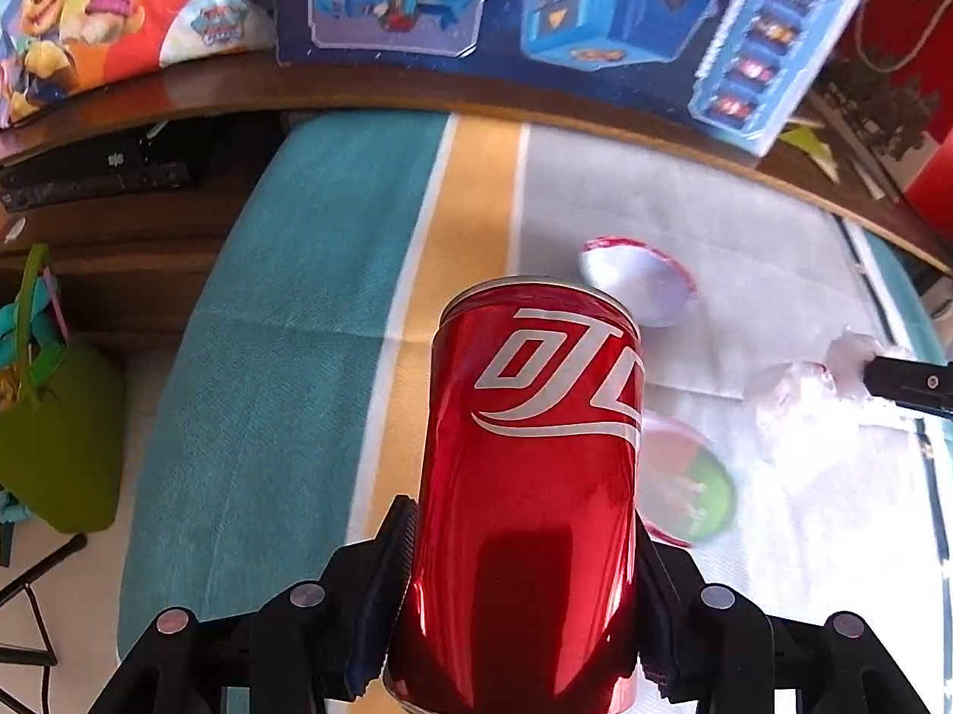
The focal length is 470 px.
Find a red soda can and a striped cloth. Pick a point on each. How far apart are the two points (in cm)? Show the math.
Red soda can: at (534, 499), depth ≈ 8.3 cm
Striped cloth: at (279, 370), depth ≈ 18.6 cm
Gap in the image plane ≈ 10.9 cm
Depth gap = 18.6 − 8.3 = 10.3 cm
Total distance = √(gap in the image plane² + depth gap²) = √(10.9² + 10.3²) = 15.0 cm
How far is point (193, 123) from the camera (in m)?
0.382
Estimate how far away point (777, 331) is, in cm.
25.9
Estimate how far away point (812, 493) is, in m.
0.209
